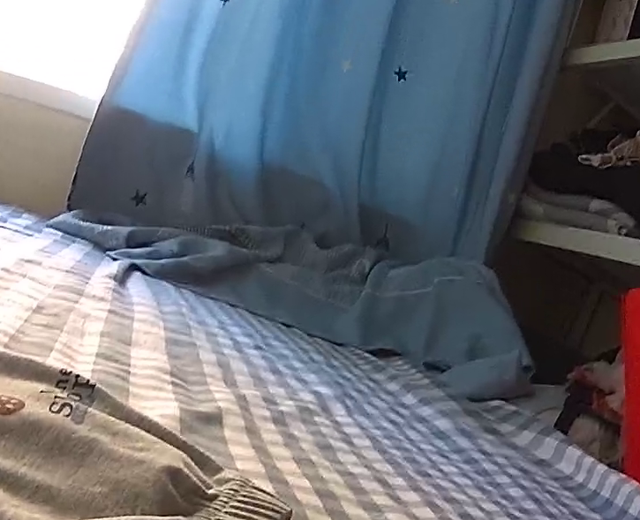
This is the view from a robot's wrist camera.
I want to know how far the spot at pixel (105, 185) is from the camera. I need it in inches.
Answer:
54 in
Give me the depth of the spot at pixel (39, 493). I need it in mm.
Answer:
188 mm
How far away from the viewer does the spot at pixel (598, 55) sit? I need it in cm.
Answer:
147 cm
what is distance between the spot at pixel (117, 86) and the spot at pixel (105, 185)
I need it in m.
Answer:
0.22 m
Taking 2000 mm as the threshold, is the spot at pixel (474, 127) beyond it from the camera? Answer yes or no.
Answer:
no
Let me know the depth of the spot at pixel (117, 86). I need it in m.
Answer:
1.35 m
